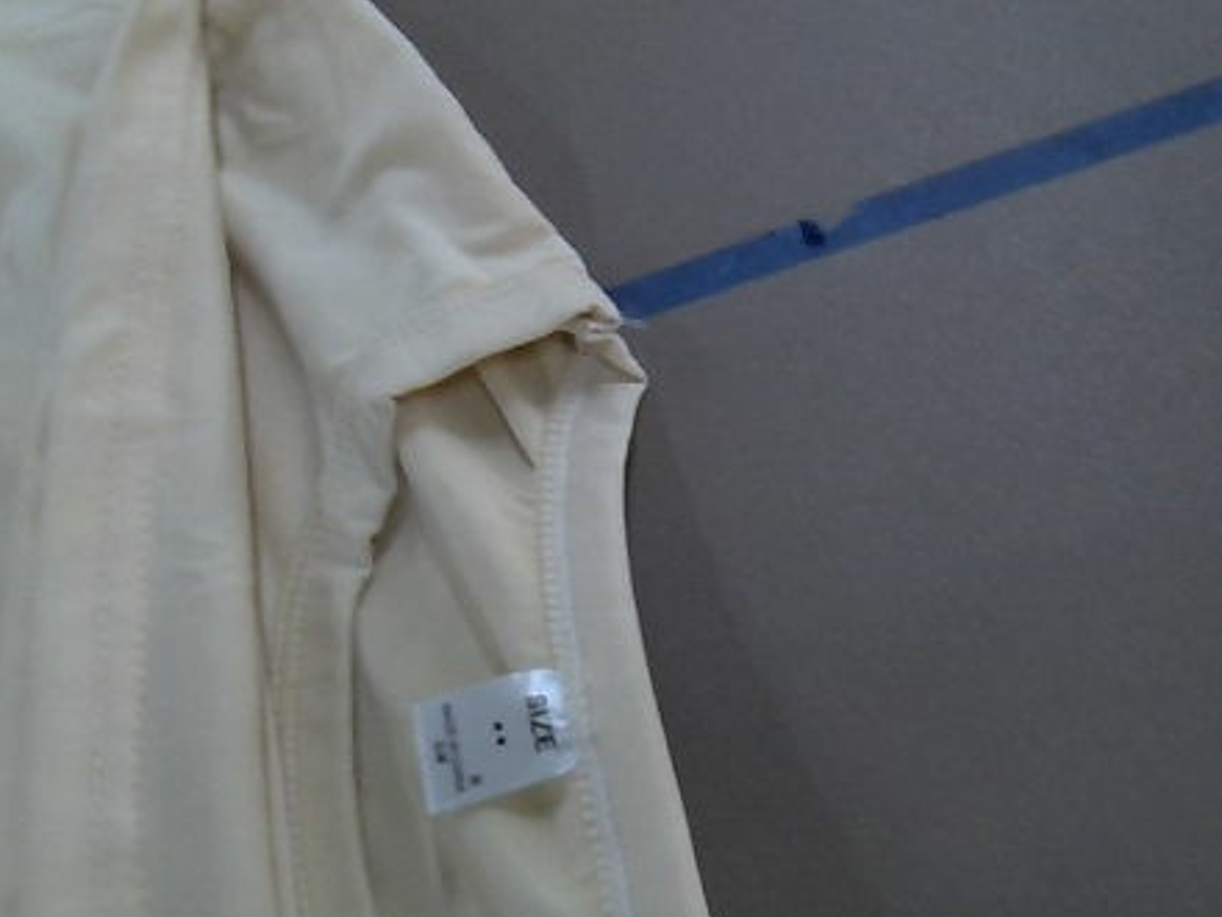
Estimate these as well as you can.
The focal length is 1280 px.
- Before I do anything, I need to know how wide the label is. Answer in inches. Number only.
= 1.1
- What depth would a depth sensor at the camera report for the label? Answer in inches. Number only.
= 8.9
